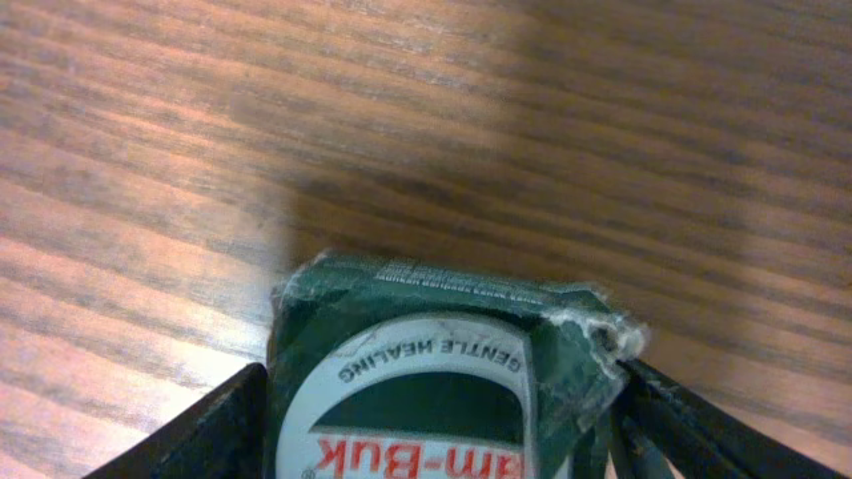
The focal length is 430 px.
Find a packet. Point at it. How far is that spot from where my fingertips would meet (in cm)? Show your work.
Where the fingertips would meet: at (421, 396), depth ~ 9.5 cm
Packet: at (447, 377), depth ~ 7.3 cm
Ahead = object depth - fingertip depth = 7.3 - 9.5 = -2.2 cm
Right of the fingertips ~ 0.5 cm
Down from the fingertips ~ -1.1 cm
Straight-line distance = sqrt(ahead**2 + right**2 + down**2) = sqrt((-2.2)**2 + 0.5**2 + (-1.1)**2) = 2.5 cm
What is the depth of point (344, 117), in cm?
9.6
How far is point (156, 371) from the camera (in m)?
0.103
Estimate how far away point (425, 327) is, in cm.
7.3
